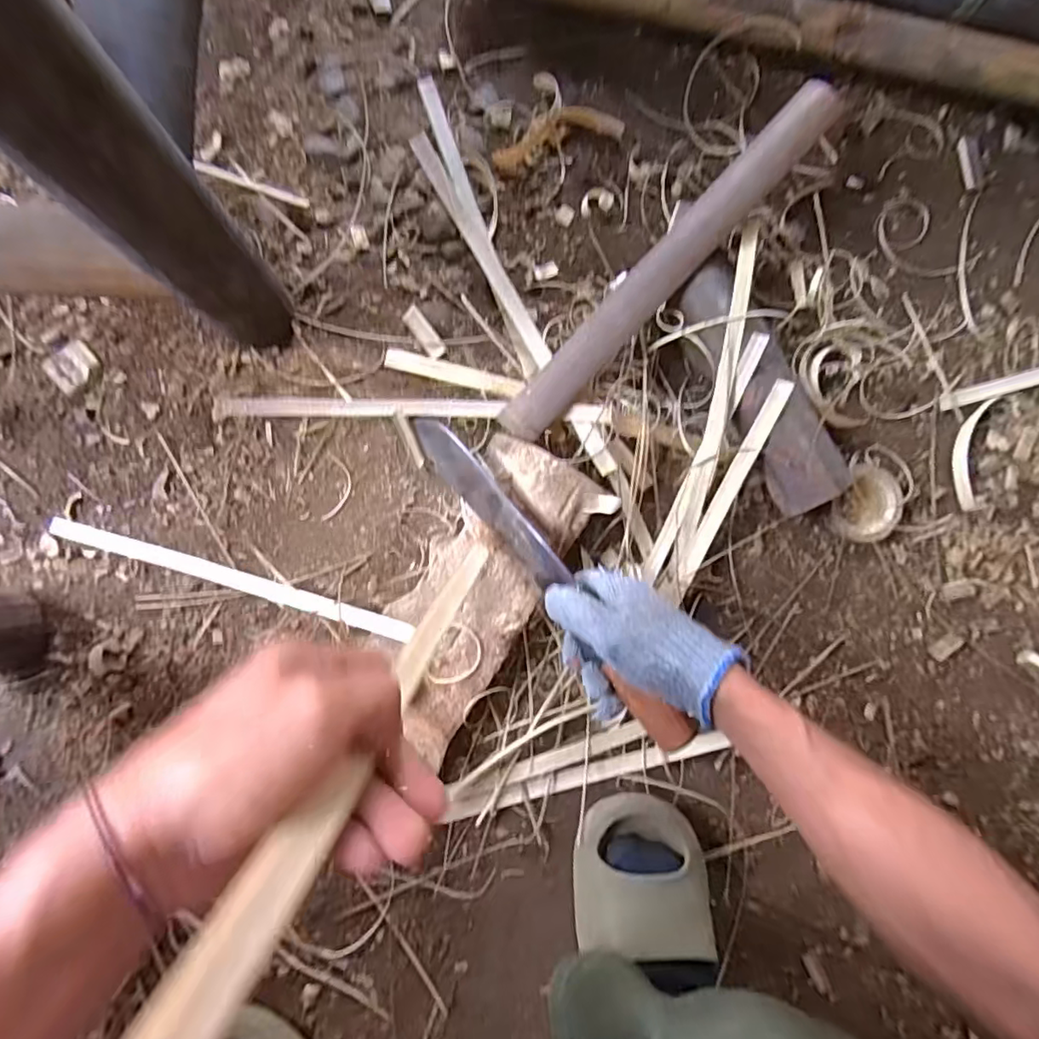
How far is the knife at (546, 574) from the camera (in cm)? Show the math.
Edges: (420, 418), (685, 744)
Real size across the line of sight ≈ 34.4 cm
Size in the image = √((685 − 420)² + (744 − 418)²) = 420 px
Focal length ≈ 560 px
Depth = focal length × real size ÷ size in the image = 560 × 34.4 ÷ 420 = 45.9 cm
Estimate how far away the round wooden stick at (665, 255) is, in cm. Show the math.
Edges: (832, 88), (511, 434)
Real size across the line of sight ≈ 41.5 cm
Size in the image = √((832 − 511)² + (434 − 88)²) = 472 px
Depth = focal length × real size ÷ size in the image = 560 × 41.5 ÷ 472 = 49.2 cm
